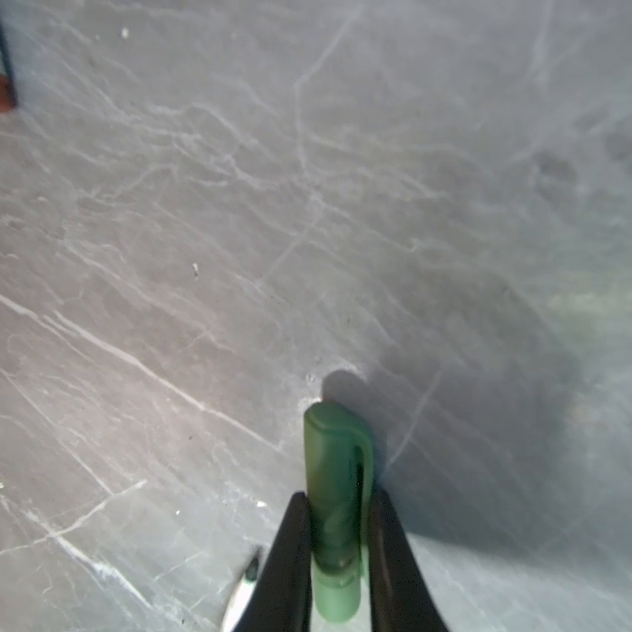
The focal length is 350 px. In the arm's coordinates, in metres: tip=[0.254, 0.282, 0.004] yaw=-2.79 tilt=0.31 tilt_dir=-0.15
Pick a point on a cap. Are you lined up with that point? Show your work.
Cap: at (335, 453)
Where the gripper would land: (344, 510)
Gap right in the picture ≈ 0.000 m
Gap up in the picture ≈ 0.022 m
Picture right, in the arm's axes = (cos(yaw), sin(yaw)) = (cos(-2.79), sin(-2.79)) = (-0.939, -0.344)
Picture up, in the arm's axes = (-sin(yaw), cos(yaw)) = (0.344, -0.939)
Move = gap right · picture right + gap up · picture up = 0.000 · (-0.939, -0.344) + 0.022 · (0.344, -0.939) = (0.008, -0.021) m
Target = tip + move = (0.254, 0.282) + (0.008, -0.021) = (0.262, 0.261) m
Length of the move = √(0.008² + (-0.021)²) = 0.022 m
Lined up (within 0.02 m)? 0.022 ≥ 0.02, so no
